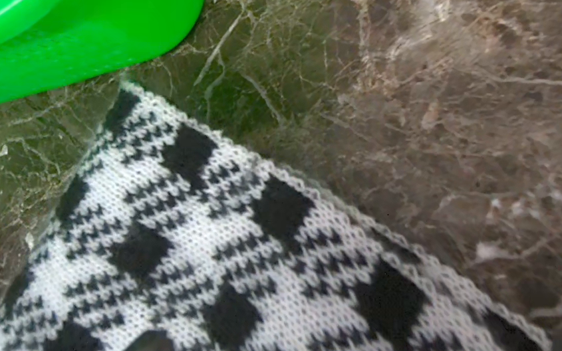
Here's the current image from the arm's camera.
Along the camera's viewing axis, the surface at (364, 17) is 8.1 inches out.
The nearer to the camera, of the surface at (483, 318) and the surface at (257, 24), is the surface at (483, 318).
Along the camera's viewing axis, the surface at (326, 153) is 8.1 inches out.
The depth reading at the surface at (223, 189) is 6.7 inches.
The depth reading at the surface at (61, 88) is 11.5 inches.
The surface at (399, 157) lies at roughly 7.4 inches from the camera.
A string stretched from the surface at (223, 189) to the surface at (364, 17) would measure 4.1 inches.
